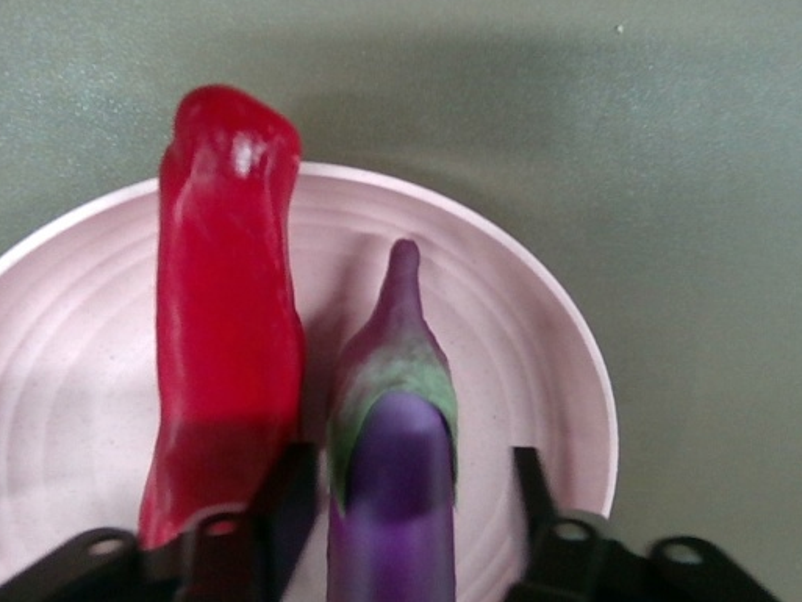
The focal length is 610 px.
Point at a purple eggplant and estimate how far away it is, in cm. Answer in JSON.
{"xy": [394, 501], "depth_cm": 12.0}
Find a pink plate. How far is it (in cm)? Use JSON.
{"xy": [39, 376], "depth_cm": 16.3}
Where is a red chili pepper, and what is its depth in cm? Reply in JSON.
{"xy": [229, 343], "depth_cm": 13.5}
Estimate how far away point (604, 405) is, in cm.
18.7
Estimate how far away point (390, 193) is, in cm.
15.7
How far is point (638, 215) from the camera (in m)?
0.20
